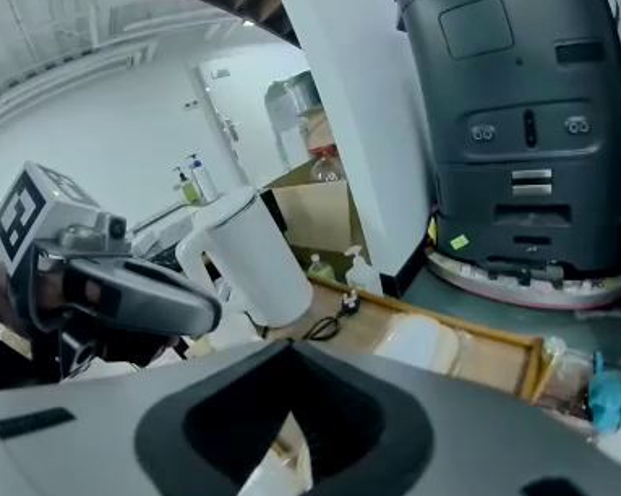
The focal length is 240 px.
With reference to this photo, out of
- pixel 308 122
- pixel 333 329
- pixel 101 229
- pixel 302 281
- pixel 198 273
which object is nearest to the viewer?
pixel 101 229

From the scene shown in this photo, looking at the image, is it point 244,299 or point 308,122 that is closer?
point 244,299

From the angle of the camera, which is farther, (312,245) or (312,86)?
(312,86)

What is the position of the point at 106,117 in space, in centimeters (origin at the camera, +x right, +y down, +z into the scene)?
(-237.6, -147.9, 207.5)

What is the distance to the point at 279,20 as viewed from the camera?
180.1cm

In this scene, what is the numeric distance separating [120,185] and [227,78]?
6.757 feet

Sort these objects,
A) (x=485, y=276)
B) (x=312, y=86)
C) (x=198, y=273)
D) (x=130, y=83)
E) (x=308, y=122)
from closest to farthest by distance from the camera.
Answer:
(x=198, y=273), (x=485, y=276), (x=308, y=122), (x=312, y=86), (x=130, y=83)

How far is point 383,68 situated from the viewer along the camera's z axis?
2.237ft

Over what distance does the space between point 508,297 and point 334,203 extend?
64.6cm

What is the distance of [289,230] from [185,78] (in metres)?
3.01

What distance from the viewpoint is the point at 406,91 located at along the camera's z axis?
788mm

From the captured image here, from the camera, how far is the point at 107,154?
2181 millimetres

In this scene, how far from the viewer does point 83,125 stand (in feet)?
6.33

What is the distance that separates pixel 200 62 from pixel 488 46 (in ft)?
11.74

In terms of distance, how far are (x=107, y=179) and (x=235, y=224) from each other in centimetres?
295.8

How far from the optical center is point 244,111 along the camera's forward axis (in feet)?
10.19

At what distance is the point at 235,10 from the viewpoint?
157.9cm

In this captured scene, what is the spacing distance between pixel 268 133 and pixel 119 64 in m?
2.23

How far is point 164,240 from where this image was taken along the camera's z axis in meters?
0.63

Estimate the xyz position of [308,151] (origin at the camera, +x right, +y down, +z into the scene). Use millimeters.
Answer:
(-7, -568, 1373)

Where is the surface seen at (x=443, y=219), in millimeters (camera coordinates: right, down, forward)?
(445, -89, 765)

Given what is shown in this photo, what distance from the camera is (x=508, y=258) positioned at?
63.1cm

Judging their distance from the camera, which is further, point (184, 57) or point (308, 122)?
point (184, 57)
